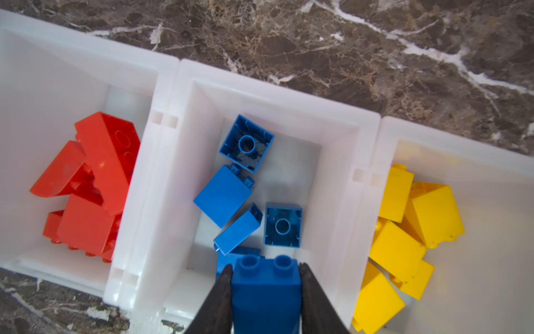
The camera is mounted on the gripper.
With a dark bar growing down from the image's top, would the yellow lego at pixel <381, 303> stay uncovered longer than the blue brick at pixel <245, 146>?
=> Yes
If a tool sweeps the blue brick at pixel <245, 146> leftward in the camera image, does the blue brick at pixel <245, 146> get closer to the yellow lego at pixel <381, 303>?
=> No
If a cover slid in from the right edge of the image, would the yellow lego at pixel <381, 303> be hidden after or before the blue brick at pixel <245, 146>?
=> Before
